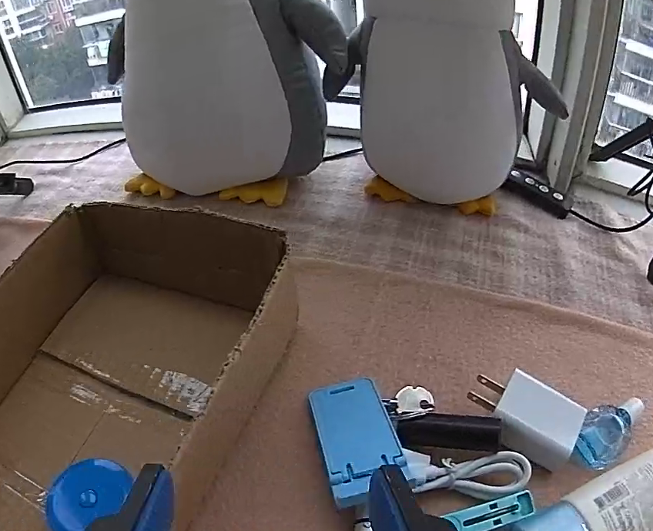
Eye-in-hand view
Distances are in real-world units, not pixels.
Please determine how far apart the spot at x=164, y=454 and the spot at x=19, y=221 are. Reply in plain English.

I'd say 30.7 cm.

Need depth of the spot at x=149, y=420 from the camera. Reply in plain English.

That's 23.3 cm.

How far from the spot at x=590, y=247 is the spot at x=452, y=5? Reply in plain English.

Around 20.7 cm.

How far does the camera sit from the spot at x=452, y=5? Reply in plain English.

The spot at x=452, y=5 sits about 26.6 cm away.

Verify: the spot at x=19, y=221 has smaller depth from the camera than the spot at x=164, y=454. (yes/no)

No.

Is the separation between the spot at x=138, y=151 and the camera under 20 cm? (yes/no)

No.

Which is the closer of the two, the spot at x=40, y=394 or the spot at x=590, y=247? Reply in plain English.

The spot at x=40, y=394, by the look of it.

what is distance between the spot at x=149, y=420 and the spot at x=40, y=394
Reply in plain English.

Around 8.2 cm, point to point.

